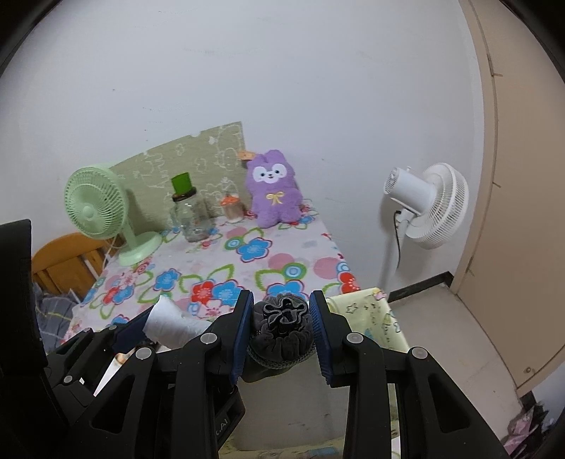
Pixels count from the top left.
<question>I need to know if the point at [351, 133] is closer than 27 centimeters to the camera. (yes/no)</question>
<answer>No.</answer>
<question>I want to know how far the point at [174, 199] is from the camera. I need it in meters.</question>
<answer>0.508 meters.</answer>
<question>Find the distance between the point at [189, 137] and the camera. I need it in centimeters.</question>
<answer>55.2 centimeters.</answer>
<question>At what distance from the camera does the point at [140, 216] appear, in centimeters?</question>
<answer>65.2 centimeters.</answer>
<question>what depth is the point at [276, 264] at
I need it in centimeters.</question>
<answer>43.8 centimeters.</answer>
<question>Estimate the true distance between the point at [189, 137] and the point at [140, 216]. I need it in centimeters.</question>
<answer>33.1 centimeters.</answer>
